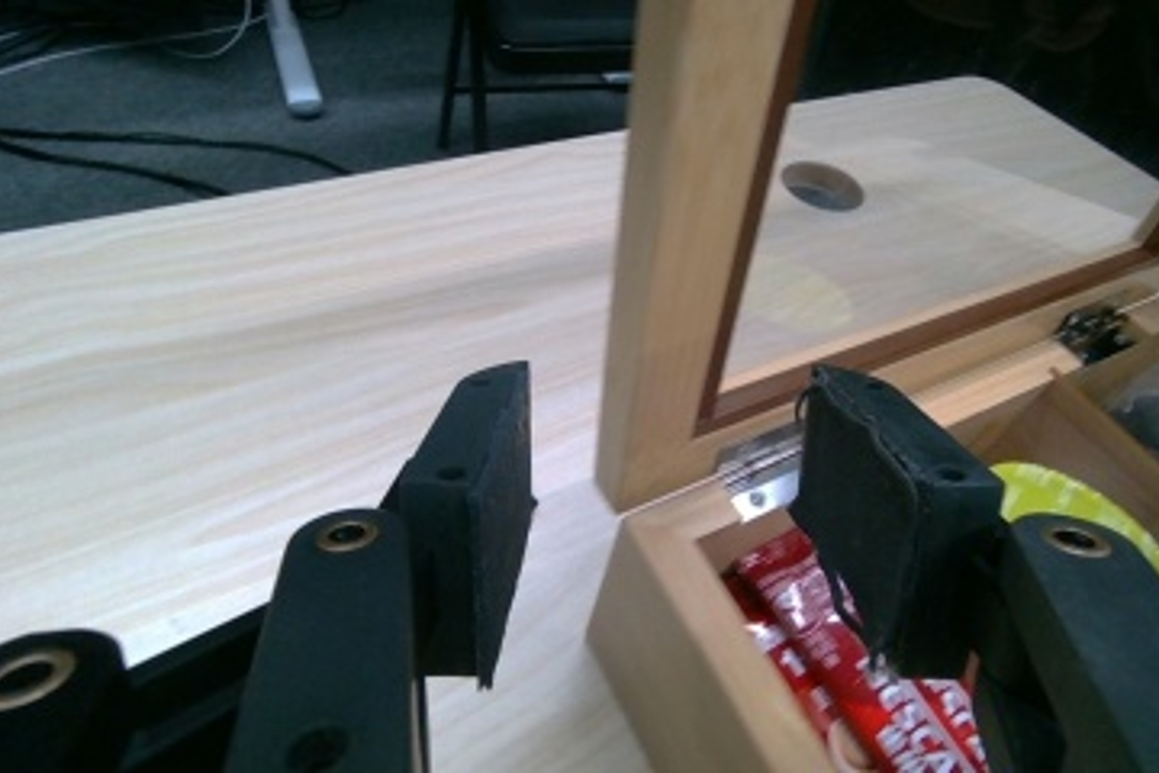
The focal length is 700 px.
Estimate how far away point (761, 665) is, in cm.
14.2
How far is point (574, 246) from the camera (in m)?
0.340
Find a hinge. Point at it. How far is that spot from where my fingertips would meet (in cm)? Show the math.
Where the fingertips would meet: pixel (671, 433), depth: about 11.4 cm
Hinge: pixel (761, 462), depth: about 17.6 cm
Forward = object depth - fingertip depth = 17.6 - 11.4 = 6.2 cm
Right of the fingertips: about 2.8 cm
Down from the fingertips: about 1.2 cm
Total distance = sqrt(forward^2 + right^2 + down^2) = sqrt(6.2^2 + 2.8^2 + 1.2^2) = 6.9 cm
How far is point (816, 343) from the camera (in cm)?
18.0
